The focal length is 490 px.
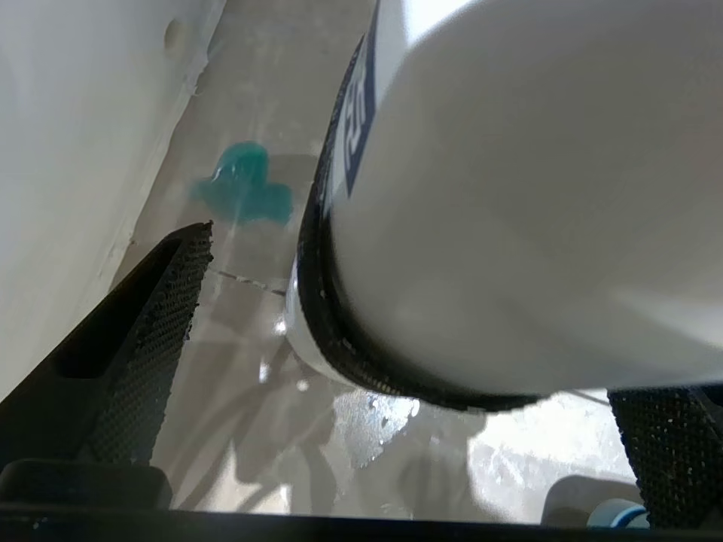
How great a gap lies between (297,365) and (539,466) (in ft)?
0.42

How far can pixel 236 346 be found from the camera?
8.75 inches

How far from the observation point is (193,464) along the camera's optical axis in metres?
0.21

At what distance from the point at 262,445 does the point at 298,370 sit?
36mm

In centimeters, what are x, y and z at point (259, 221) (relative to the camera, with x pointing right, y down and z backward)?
(-5.3, -2.5, -24.8)

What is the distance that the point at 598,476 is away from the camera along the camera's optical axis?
24.2 cm

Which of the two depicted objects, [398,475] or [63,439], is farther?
[398,475]

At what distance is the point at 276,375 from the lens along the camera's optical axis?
224 mm

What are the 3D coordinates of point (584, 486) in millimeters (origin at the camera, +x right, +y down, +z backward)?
(107, 105, -239)

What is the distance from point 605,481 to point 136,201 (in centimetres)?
26.4

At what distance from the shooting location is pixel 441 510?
0.746ft

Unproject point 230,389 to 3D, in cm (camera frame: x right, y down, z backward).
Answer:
(-6.0, 5.4, -21.9)

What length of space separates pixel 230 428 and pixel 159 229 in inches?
3.88

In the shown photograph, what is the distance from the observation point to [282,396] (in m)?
0.22

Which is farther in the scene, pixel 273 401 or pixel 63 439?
pixel 273 401

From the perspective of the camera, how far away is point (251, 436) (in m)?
0.22

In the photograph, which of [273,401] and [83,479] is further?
[273,401]

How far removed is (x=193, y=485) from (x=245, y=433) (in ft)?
0.10

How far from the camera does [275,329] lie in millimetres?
226

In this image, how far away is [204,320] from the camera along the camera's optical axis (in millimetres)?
223

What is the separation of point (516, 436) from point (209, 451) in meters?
0.14
